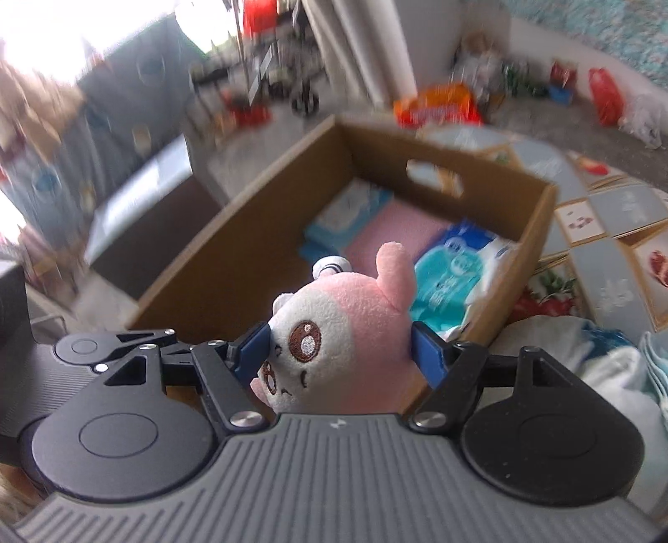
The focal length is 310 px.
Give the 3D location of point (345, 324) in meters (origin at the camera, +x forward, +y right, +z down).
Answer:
(0.116, 0.002, 0.025)

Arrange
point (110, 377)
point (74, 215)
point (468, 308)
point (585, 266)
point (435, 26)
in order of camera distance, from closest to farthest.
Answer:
point (110, 377)
point (468, 308)
point (585, 266)
point (435, 26)
point (74, 215)

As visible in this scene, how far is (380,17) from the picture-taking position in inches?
44.00

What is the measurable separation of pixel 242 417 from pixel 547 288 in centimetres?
36.9

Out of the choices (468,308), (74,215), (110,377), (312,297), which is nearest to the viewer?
(110,377)

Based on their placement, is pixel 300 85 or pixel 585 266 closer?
pixel 585 266

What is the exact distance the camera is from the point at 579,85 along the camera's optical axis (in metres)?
1.094

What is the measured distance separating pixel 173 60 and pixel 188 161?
4.602 ft

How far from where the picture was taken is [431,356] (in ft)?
0.329

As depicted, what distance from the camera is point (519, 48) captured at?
4.040 feet

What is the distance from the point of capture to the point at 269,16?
59.91 inches

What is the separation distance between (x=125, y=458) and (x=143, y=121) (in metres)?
2.351

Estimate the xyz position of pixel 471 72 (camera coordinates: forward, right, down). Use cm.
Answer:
(131.7, 68.2, -96.4)

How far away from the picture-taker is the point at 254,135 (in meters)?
1.820

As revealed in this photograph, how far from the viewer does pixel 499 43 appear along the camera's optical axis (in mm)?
1293

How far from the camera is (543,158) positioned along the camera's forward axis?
414 mm

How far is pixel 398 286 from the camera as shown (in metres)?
0.125

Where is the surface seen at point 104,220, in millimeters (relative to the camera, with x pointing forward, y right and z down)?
(1038, -987, -159)

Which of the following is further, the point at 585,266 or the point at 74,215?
the point at 74,215

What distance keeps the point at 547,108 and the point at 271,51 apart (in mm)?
1495

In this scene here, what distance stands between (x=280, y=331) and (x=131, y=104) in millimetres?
2282

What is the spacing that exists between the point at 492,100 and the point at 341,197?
1363 mm

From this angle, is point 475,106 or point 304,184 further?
point 475,106
